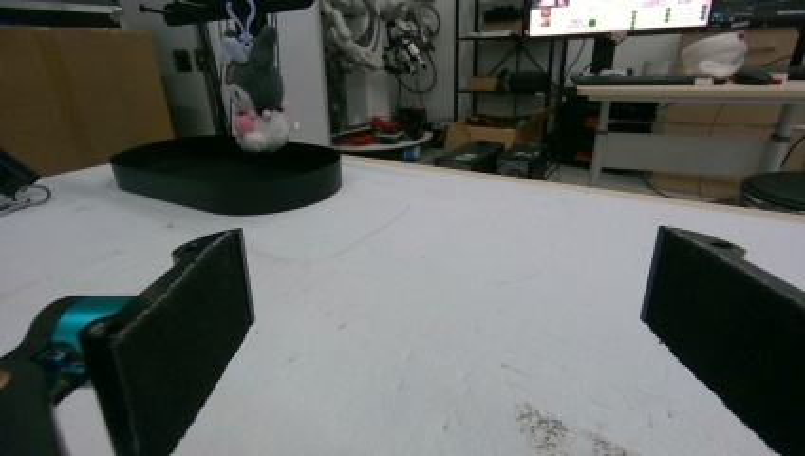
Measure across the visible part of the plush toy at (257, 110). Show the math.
True size ≈ 11.0 cm
Opposite edges: (247, 43), (264, 150)
Size in the image = √((264 − 247)² + (150 − 43)²) = 108 px
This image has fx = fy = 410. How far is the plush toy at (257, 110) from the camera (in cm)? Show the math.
Depth = focal length × true size / size in the image = 410 × 11.0 / 108 = 41.8 cm
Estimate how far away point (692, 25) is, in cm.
136.0
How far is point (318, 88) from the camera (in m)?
2.313
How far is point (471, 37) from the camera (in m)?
2.848
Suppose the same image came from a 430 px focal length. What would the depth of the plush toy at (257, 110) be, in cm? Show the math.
Depth = focal length × true size / size in the image = 430 × 11.0 / 108 = 43.8 cm
